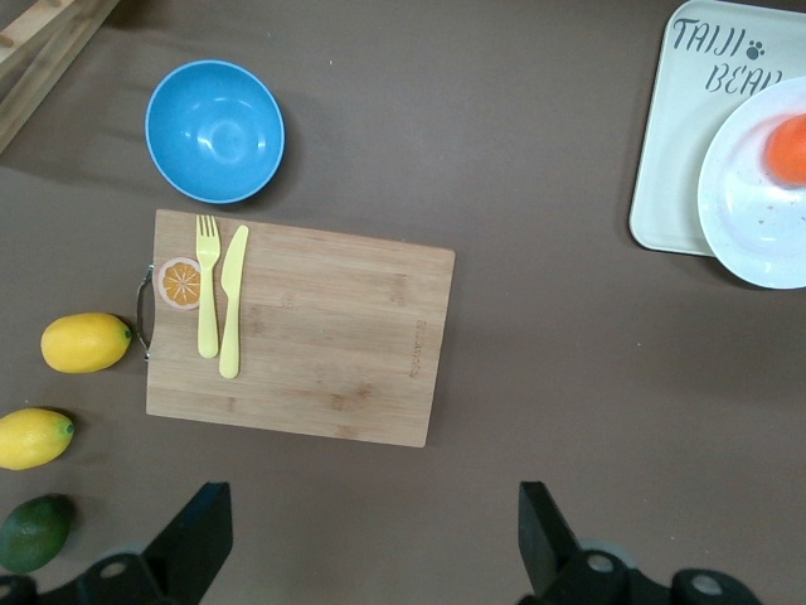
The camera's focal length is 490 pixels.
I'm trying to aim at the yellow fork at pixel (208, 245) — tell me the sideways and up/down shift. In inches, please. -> 8.1 in left, 3.8 in up.
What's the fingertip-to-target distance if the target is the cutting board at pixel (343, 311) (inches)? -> Approx. 15.6 in.
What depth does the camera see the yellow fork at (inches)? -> Approx. 20.8 in.
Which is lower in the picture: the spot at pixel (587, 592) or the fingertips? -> The spot at pixel (587, 592).
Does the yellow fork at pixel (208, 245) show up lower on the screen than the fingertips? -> No.
